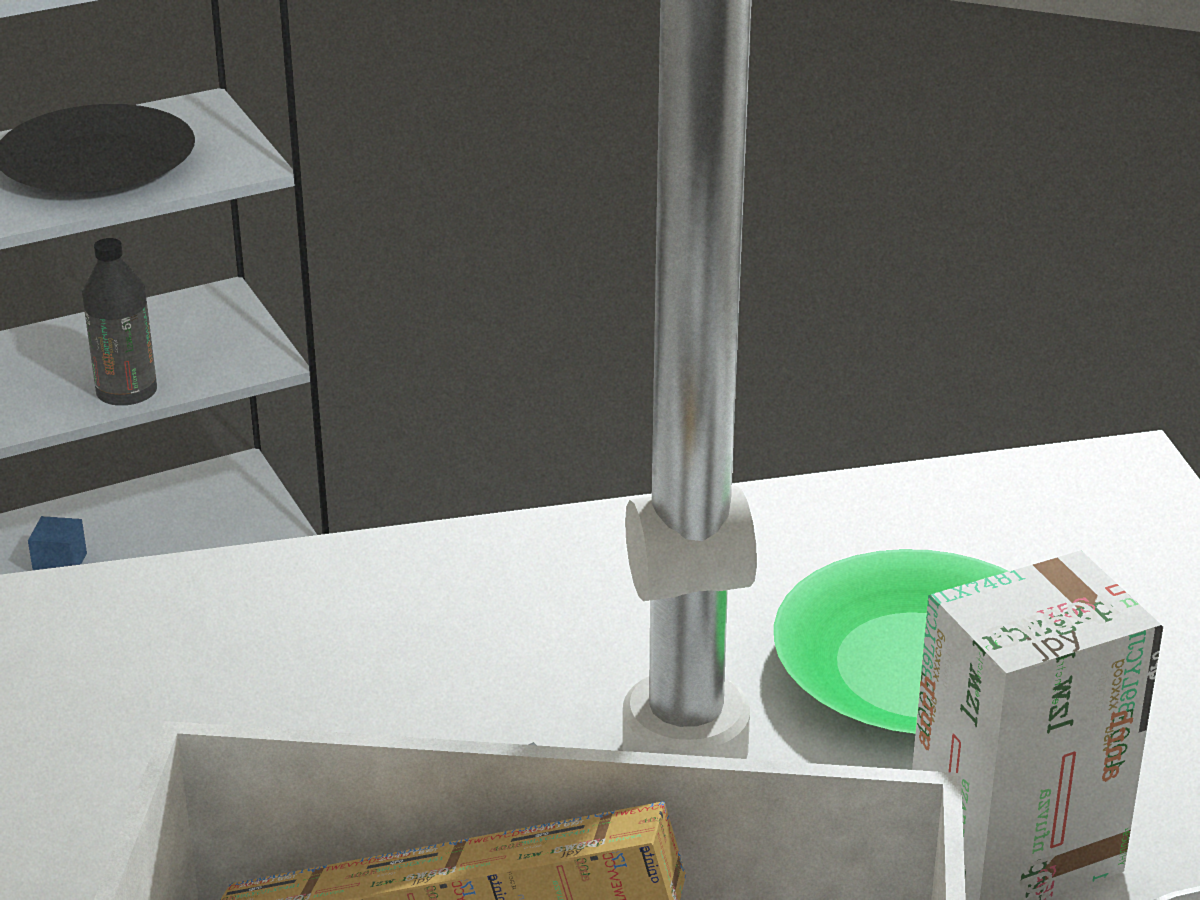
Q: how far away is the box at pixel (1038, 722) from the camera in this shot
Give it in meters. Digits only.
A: 1.140
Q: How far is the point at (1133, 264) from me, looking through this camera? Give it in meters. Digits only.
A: 3.538
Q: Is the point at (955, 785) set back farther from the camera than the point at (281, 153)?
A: no
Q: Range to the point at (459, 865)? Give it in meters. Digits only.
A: 1.106
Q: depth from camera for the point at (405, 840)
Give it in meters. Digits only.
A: 1.163
